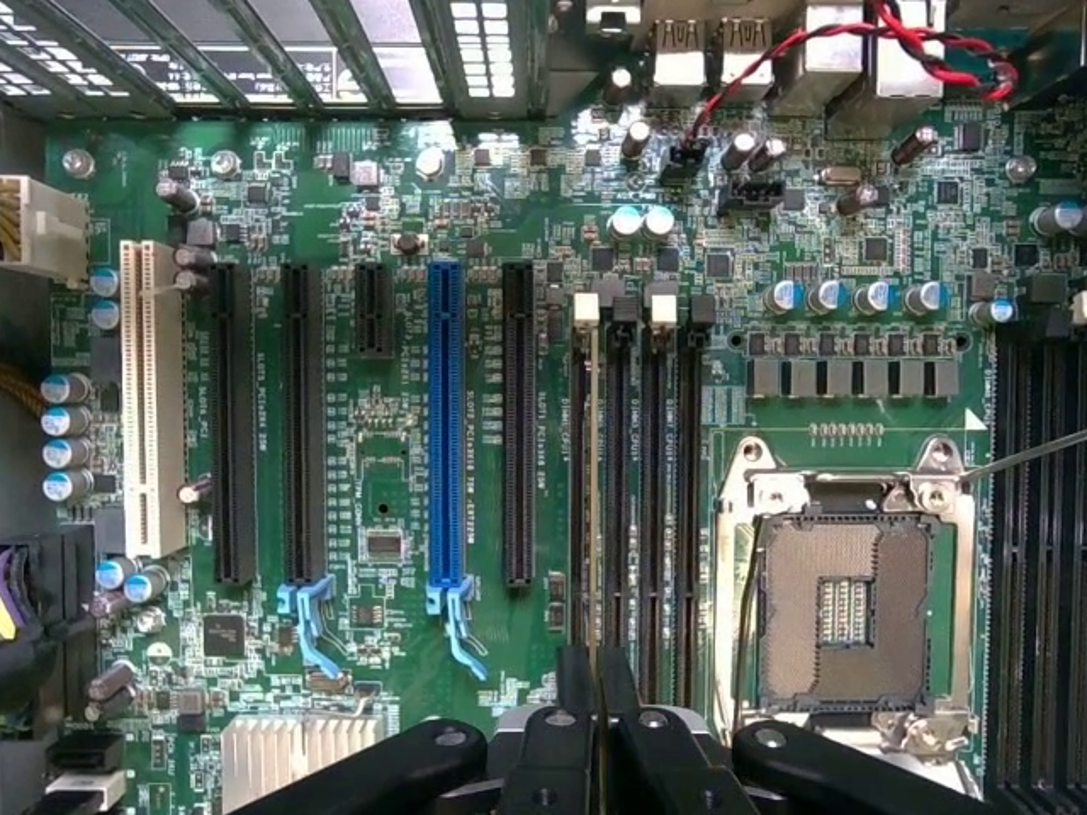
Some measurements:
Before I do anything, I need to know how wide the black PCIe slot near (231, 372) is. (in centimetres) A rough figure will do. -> I'd put it at 1 cm.
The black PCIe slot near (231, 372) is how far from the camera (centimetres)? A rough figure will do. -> 19 cm from the camera.
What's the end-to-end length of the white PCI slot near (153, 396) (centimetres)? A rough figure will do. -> Somewhere around 9 cm.
